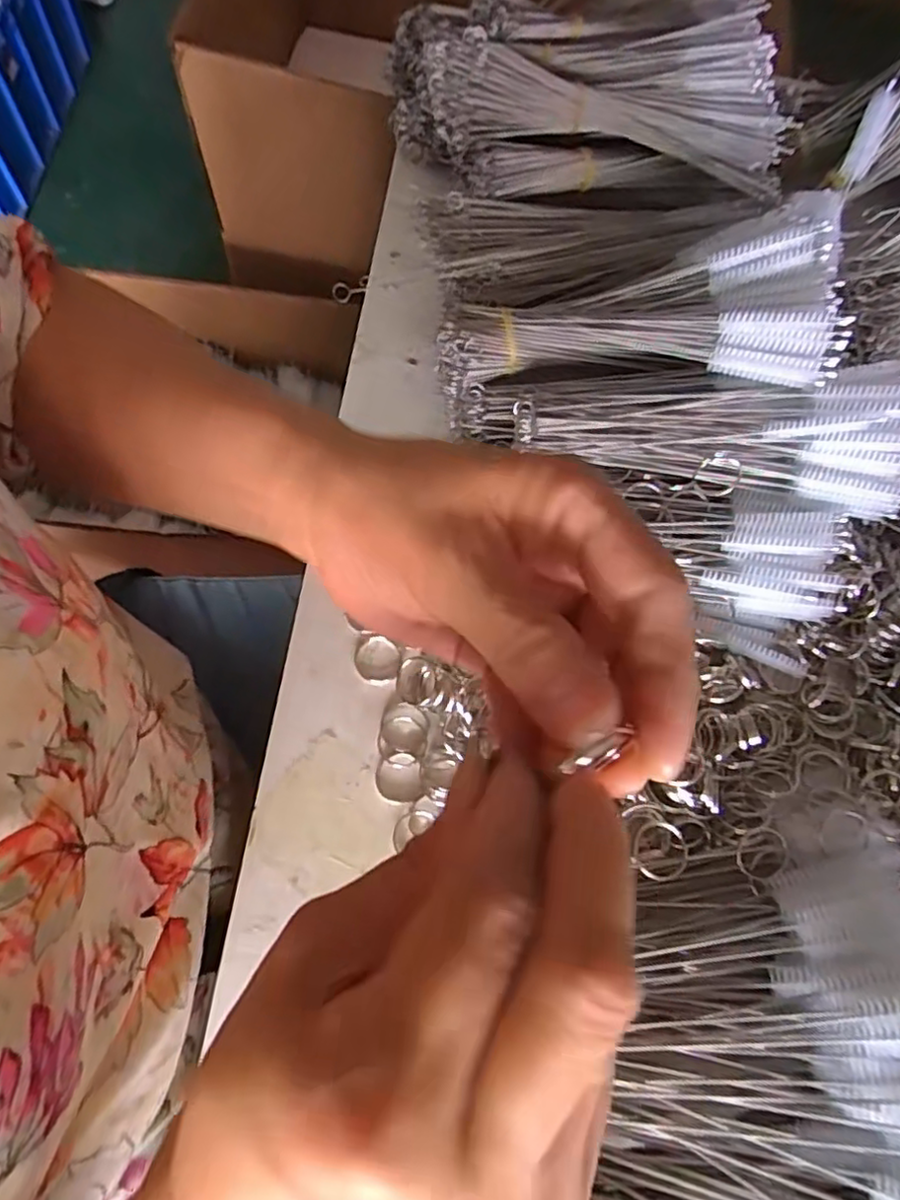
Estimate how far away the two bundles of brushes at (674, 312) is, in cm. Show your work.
Edge pixels: (447, 309), (837, 314)
Actual span ≈ 20.8 cm
Apparent span = √((837 - 447)² + (314 - 309)²) = 390 px
Focal length ≈ 640 px
Distance from the camera = focal length · actual span / apparent span = 640 · 20.8 / 390 = 34.1 cm
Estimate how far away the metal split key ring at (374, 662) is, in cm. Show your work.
Edge pixels: (377, 635), (377, 683)
Actual span ≈ 2.5 cm
Apparent span = 683 - 635 = 48 px
Distance from the camera = focal length · actual span / apparent span = 640 · 2.5 / 48 = 33.3 cm
